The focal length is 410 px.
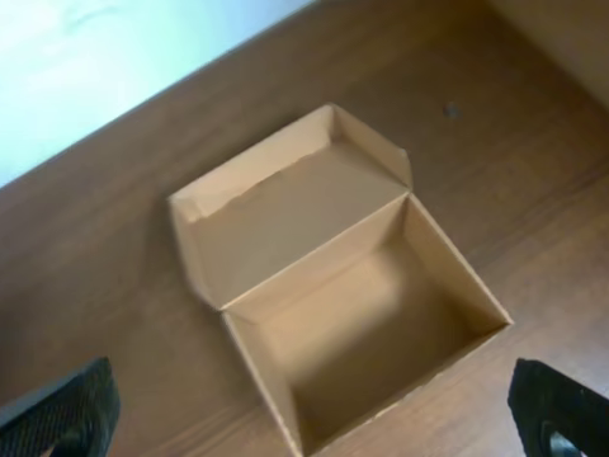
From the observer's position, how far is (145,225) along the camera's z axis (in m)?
0.49

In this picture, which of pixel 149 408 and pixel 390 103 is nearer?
pixel 149 408

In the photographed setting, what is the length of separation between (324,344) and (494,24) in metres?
0.45

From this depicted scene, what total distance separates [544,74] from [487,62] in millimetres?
67

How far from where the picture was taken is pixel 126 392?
1.428ft

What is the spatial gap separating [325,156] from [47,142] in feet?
1.22

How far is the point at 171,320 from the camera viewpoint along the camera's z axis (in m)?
0.45

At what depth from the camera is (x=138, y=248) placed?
48.6 centimetres

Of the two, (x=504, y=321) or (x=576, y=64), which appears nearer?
(x=504, y=321)

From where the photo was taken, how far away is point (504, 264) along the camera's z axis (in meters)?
0.42

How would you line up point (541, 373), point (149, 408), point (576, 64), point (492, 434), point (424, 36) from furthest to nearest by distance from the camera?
point (424, 36) → point (576, 64) → point (149, 408) → point (492, 434) → point (541, 373)

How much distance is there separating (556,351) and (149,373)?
41.1 centimetres

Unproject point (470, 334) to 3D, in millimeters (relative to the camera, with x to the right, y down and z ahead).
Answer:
(164, 105, 401)

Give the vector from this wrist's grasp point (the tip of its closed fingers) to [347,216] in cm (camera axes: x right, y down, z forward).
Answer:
(3.5, -4.5, 26.7)

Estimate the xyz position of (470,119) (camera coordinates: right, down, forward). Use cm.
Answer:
(19.4, -12.7, 47.4)

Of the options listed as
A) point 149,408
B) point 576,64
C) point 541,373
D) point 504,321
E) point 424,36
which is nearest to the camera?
point 541,373

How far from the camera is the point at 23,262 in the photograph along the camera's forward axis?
503 millimetres

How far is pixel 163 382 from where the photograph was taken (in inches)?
17.05

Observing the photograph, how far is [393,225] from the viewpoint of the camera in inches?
15.80

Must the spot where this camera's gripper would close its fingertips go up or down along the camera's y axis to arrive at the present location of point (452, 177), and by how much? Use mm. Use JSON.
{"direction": "up", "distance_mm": 92}

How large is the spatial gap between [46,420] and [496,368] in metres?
0.41

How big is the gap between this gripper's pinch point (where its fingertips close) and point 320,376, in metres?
0.34

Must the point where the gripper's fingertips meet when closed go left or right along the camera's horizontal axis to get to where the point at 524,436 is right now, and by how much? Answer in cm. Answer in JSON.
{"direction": "right", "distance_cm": 4.5}

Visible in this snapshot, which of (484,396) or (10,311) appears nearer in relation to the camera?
(484,396)

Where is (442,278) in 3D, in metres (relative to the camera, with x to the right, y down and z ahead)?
(0.137, 0.050, 0.403)

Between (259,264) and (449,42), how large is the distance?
0.38m

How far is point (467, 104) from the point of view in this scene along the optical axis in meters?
0.48
